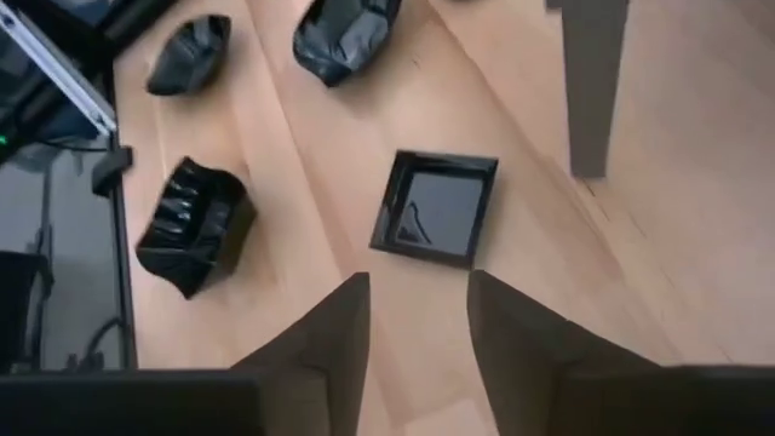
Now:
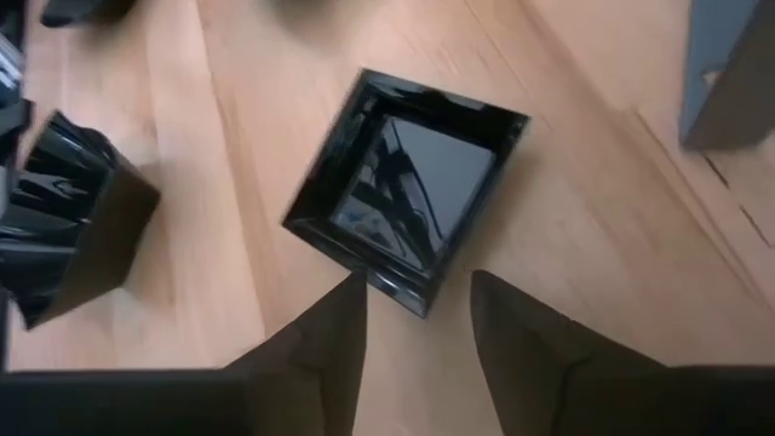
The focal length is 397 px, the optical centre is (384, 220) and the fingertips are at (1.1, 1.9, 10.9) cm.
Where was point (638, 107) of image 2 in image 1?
[552, 153]
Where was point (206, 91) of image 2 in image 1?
[288, 143]
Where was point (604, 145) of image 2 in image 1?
[537, 175]
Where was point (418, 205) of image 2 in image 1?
[441, 226]
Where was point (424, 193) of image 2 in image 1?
[443, 219]
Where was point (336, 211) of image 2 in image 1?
[396, 233]
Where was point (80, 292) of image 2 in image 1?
[217, 275]
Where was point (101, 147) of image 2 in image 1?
[228, 182]
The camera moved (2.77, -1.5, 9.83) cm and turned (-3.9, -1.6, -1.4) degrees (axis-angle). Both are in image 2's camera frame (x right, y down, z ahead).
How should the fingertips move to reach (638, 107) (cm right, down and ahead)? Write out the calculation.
In image 1: (552, 153)
Lens distortion: small
Corrected for the turn = (552, 153) rotated by (3.9, 1.6, 1.4) degrees = (570, 128)
Shift in x = 570 - 638 = -68 px
Pixels from centre = 570 - 384 = 186 px
Depth = (focal length * move right - pixels from centre * move ahead) / shift = (397 * 2.77 - 186 * 9.83) / (-68) = (1099.69 - 1828.38) / (-68) = -728.69 / (-68) = 10.7 cm
Right of the camera ~ 7.0 cm
Down from the camera ~ -3.1 cm
From the fingertips = (right, down, depth) - fingertips = (7.0, -3.1, 10.7) - (1.1, 1.9, 10.9) = (5.9, -5.0, -0.2) cm
Between the fingers? no
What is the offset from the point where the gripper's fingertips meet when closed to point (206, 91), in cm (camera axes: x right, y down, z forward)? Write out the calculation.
In image 1: (288, 143)
Lens distortion: small
Corrected for the turn = (288, 143) rotated by (3.9, 1.6, 1.4) degrees = (300, 113)
Shift in x = 300 - 206 = 94 px
Pixels from centre = 300 - 384 = -84 px
Depth = (focal length * move right - pixels from centre * move ahead) / shift = (397 * 2.77 - (-84) * 9.83) / 94 = (1099.69 - (-825.72)) / 94 = 1925.41 / 94 = 20.5 cm
Right of the camera = (x - centre x) * depth / focal length = (206 - 384) * 20.5 / 397 = -9.2 cm
Down from the camera = (y - centre y) * depth / focal length = (91 - 220) * 20.5 / 397 = -6.7 cm
From the fingertips = (right, down, depth) - fingertips = (-9.2, -6.7, 20.5) - (1.1, 1.9, 10.9) = (-10.3, -8.6, 9.6) cm
Between the fingers? no
